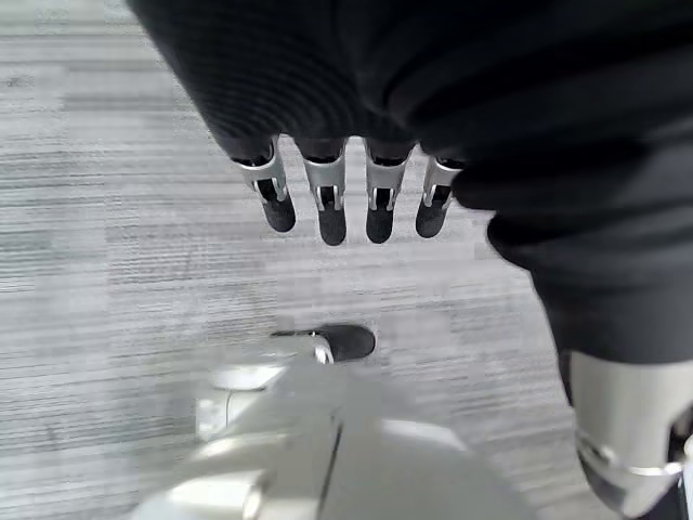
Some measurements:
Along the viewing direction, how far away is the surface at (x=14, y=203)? 48.7 cm
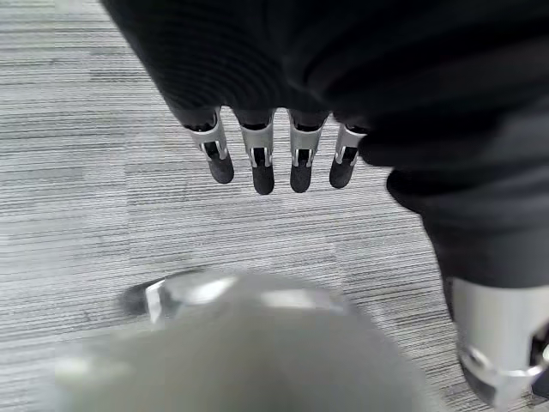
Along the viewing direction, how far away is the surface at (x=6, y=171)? 48.9 cm
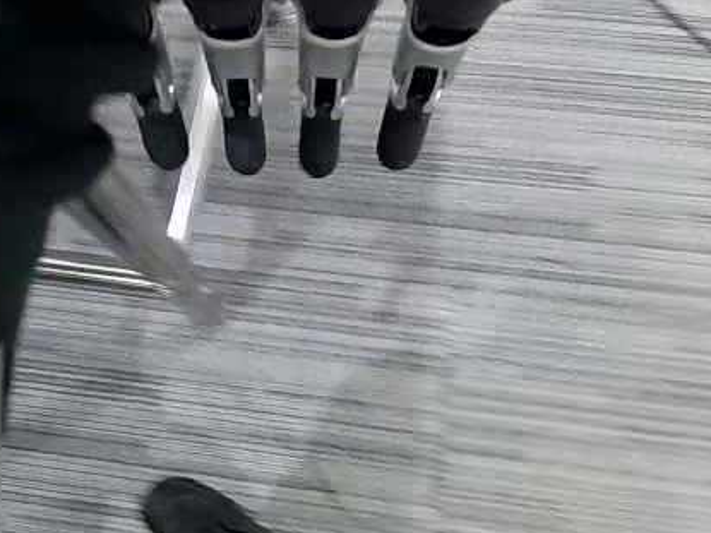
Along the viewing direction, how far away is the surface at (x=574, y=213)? 64.2 cm
